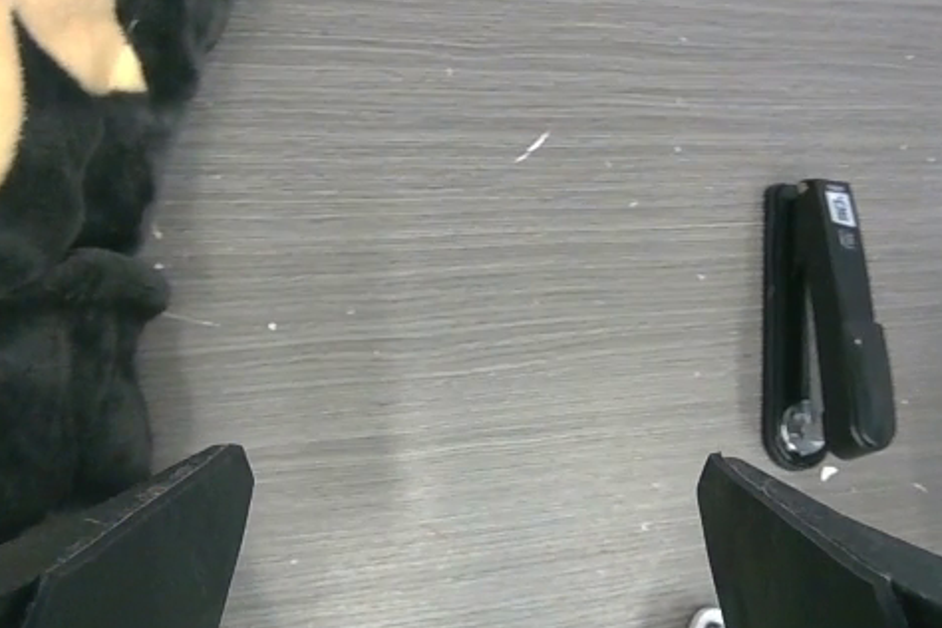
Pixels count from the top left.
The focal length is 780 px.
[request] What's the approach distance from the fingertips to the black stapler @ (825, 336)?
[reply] Approximately 18.0cm
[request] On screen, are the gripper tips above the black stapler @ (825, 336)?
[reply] No
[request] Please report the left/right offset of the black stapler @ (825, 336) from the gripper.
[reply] Right 17.2cm
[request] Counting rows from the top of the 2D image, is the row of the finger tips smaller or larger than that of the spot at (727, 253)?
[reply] Larger
